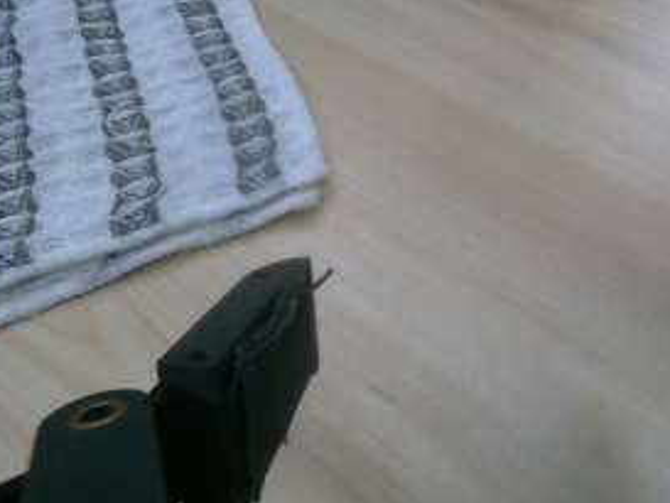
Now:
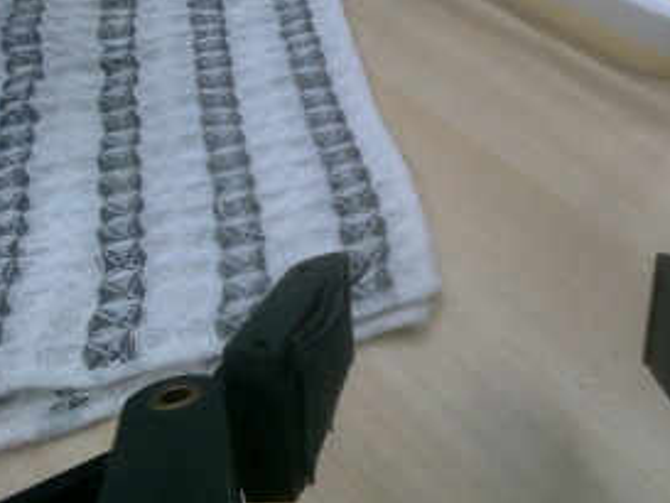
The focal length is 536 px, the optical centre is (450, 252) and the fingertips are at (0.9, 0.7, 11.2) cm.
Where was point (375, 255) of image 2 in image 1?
[263, 152]
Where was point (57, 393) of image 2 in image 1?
out of view
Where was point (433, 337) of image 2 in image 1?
[325, 219]
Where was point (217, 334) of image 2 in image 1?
[111, 234]
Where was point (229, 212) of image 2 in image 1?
[119, 129]
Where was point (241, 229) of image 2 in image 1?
[132, 143]
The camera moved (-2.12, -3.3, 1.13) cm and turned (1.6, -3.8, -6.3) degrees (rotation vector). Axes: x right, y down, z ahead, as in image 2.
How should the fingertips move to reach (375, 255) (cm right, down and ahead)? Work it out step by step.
In image 1: (263, 152)
Lens distortion: small
Corrected for the turn = (263, 152) rotated by (-1.6, 3.8, 6.3) degrees = (314, 152)
Shift in y = 152 − 255 = -103 px
Pixels from centre = 152 − 252 = -100 px
Depth = (focal length × move down − pixels from centre × move ahead) / shift = (536 × (-3.3) − (-100) × 1.13) / (-103) = (-1768.8 − (-113)) / (-103) = -1655.8 / (-103) = 16.1 cm
Right of the camera = (x − centre x) × depth / focal length = (375 − 450) × 16.1 / 536 = -2.3 cm
Down from the camera = (y − centre y) × depth / focal length = (255 − 252) × 16.1 / 536 = 0.1 cm
Offset = (right, down, depth) − fingertips = (-2.3, 0.1, 16.1) − (0.9, 0.7, 11.2) = (-3.2, -0.6, 4.9) cm
Between the fingers? no
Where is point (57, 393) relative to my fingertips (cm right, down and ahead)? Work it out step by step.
In image 1: out of view, so can't triangulate
Depth ≈ 13.6 cm
Right of the camera = (x − centre x) × depth / focal length = (57 − 450) × 13.6 / 536 = -10.0 cm
Down from the camera = (y − centre y) × depth / focal length = (393 − 252) × 13.6 / 536 = 3.6 cm
Offset = (right, down, depth) − fingertips = (-10.0, 3.6, 13.6) − (0.9, 0.7, 11.2) = (-10.9, 2.9, 2.4) cm
Between the fingers? no
